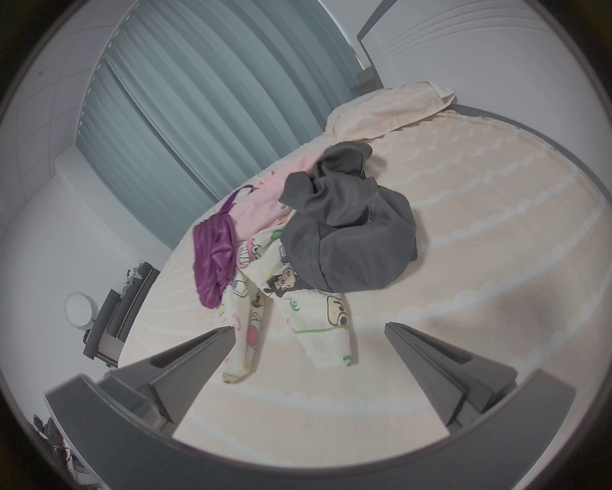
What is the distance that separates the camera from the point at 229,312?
0.229m

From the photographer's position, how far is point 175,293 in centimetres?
53.8

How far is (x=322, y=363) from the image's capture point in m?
0.151

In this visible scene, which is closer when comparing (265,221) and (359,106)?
(265,221)

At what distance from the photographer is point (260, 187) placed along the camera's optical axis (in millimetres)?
343

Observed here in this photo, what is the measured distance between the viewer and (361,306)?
0.174m

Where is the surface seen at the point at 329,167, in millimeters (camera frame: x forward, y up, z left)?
(250, 125, -39)

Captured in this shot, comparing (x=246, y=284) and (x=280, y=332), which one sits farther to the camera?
(x=246, y=284)

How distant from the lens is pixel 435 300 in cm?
13.2

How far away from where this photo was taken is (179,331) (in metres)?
0.341

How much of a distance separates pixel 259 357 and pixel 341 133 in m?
0.604

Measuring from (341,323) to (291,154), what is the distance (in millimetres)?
1030

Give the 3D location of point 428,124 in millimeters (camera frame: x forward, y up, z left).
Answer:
(343, 356, -363)

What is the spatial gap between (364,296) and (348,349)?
63mm

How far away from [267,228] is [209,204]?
1768 mm

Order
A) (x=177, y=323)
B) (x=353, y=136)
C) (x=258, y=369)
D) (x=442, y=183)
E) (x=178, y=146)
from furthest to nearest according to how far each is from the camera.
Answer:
(x=178, y=146), (x=353, y=136), (x=177, y=323), (x=442, y=183), (x=258, y=369)

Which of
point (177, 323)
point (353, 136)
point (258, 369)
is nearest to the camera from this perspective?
point (258, 369)

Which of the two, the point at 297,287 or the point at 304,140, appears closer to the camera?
the point at 297,287

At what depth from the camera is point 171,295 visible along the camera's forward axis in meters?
0.548

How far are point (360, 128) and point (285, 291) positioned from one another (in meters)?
0.515

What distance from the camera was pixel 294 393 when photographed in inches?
5.54

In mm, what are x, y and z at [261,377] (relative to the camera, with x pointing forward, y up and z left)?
(171, -166, 55)

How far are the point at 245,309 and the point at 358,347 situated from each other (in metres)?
0.156
